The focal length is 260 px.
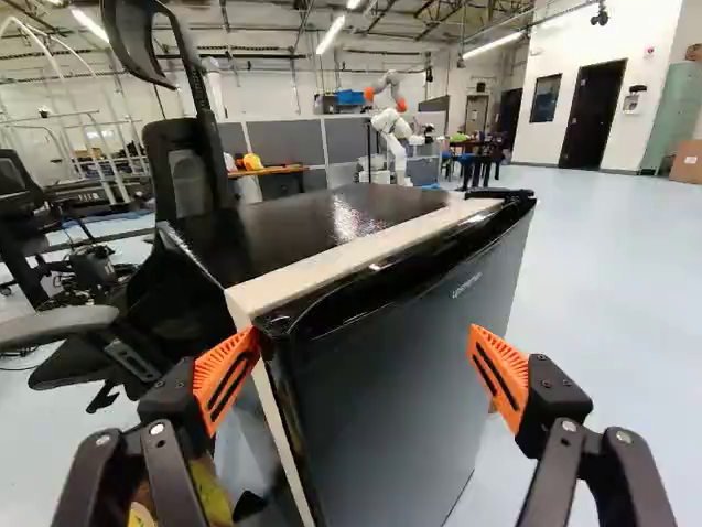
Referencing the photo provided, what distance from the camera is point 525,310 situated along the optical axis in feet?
4.672

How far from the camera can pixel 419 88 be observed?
6516mm

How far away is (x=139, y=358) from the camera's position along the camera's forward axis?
0.541 m

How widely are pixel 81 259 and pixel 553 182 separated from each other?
6.352 meters

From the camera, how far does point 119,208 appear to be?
421.8cm

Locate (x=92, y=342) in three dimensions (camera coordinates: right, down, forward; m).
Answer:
(-0.510, 0.156, 0.523)

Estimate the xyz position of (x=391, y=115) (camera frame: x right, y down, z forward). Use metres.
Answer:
(0.380, -1.366, 2.472)

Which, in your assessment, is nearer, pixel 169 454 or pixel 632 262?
pixel 169 454

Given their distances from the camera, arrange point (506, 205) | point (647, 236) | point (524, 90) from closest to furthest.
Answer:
point (506, 205) → point (647, 236) → point (524, 90)

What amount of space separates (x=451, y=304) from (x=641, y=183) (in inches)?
256.32

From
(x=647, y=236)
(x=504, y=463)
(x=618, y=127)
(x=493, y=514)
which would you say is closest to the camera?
(x=493, y=514)

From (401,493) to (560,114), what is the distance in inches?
311.51

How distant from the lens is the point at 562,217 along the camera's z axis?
2872 millimetres

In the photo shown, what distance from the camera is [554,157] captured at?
5999 millimetres

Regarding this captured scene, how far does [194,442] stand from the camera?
113 mm

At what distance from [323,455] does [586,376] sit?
1282 mm

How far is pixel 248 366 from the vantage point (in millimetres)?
168

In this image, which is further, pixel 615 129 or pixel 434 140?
pixel 615 129

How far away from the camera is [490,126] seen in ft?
23.085

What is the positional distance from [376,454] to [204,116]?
74.7 centimetres

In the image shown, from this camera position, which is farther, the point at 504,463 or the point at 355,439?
the point at 504,463

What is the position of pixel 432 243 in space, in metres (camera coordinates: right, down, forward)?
(0.085, -0.021, 0.272)

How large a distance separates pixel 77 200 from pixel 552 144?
908.2 centimetres
